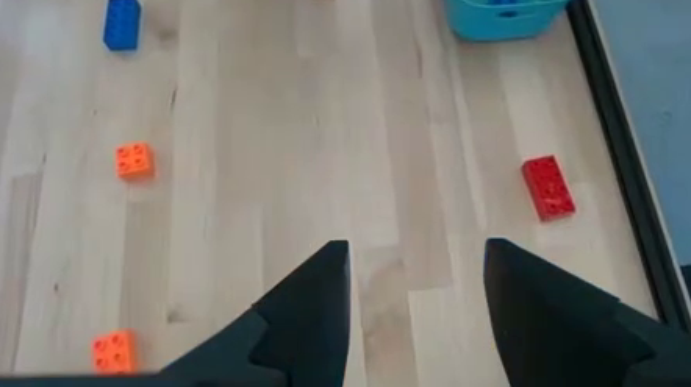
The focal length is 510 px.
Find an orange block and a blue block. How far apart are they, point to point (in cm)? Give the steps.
Orange block: pixel (113, 347), depth ~ 46.3 cm
Blue block: pixel (124, 5), depth ~ 60.7 cm
Gap across the image ~ 37.1 cm
Depth gap = 60.7 - 46.3 = 14.4 cm
Distance = sqrt(gap across the image**2 + depth gap**2) = sqrt(37.1**2 + 14.4**2) = 39.8 cm
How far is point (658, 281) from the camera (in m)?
0.497
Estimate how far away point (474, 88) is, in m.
0.590
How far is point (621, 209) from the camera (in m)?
0.536
